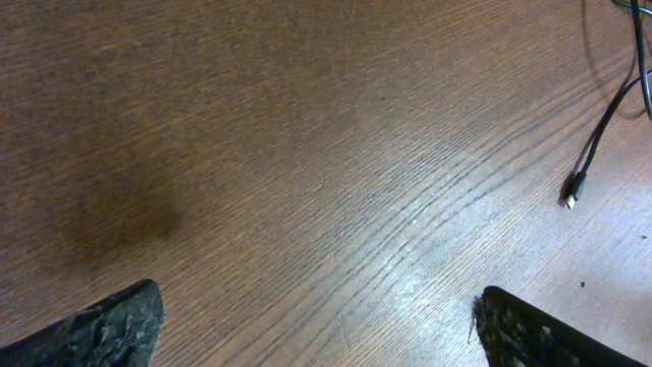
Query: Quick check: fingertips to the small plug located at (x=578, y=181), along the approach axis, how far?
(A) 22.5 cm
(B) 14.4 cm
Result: B
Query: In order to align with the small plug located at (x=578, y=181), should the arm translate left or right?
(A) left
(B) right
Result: B
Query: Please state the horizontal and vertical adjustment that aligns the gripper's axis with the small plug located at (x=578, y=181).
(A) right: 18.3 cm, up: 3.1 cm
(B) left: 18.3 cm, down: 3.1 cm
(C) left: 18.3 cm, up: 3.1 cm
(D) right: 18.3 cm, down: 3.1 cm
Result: D
